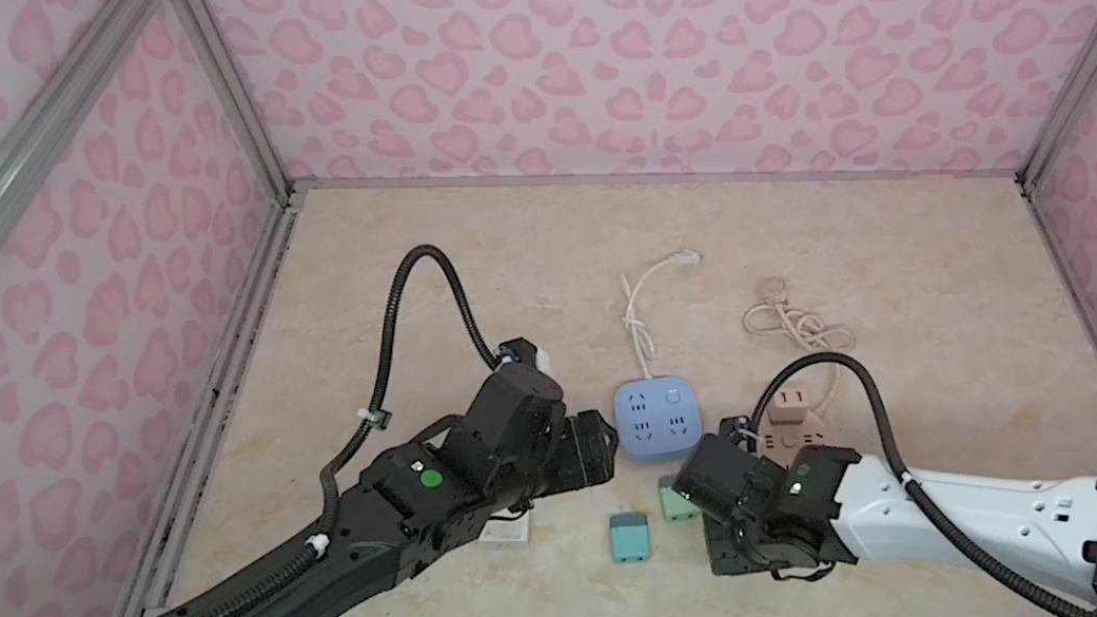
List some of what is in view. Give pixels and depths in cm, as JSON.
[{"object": "teal plug adapter", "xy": [631, 536], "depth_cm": 86.2}, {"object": "pink power strip cable", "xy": [768, 303], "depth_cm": 105.6}, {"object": "white power strip cable", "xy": [685, 257], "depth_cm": 111.2}]
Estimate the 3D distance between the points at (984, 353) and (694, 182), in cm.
47.6
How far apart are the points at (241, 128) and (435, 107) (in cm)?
28.5
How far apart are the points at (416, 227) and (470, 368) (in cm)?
27.2
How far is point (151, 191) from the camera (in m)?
0.959
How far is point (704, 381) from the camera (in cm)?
100.7
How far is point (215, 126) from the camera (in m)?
1.108
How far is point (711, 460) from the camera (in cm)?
67.1
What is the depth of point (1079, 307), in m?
1.129
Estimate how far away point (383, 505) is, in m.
0.550
